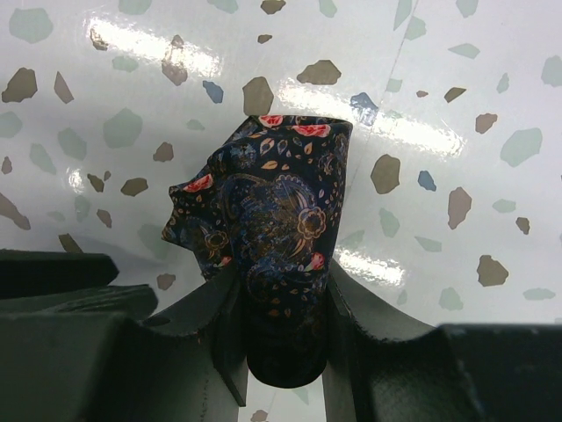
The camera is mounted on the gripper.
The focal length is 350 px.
How far is point column 158, row 281 located from point column 135, row 62, in mm? Just the number.
107
Is point column 184, row 83 nearer to the point the photo was taken from than point column 217, row 280?
no
Measured from the camera, is point column 345, row 390 farther than point column 135, row 62?
no
Give me the range from the camera to point column 374, row 95. Report lengths in mm. Just the number.
159
is point column 337, row 65 closer than 200 mm to the camera
yes
Give me the range from the camera to point column 158, row 281. Report lengths in mm. Just the number.
181
